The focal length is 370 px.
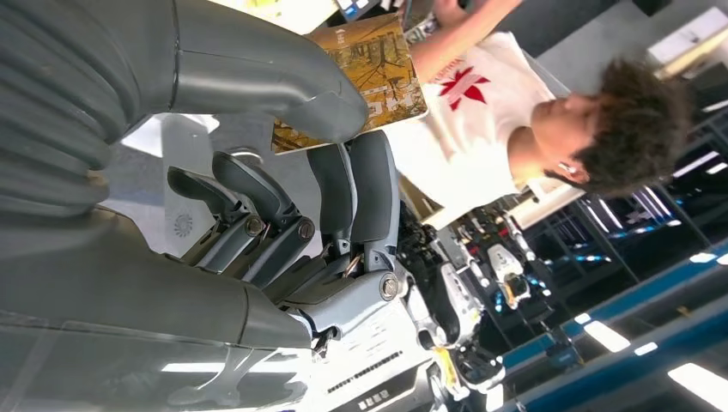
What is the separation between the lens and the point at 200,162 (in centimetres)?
156.2

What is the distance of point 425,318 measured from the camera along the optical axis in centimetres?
177.2

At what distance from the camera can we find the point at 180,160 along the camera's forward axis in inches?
58.63

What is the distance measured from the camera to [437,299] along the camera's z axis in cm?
189.9

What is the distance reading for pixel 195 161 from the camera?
154.2 cm

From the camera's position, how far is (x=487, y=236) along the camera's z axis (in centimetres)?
418.1
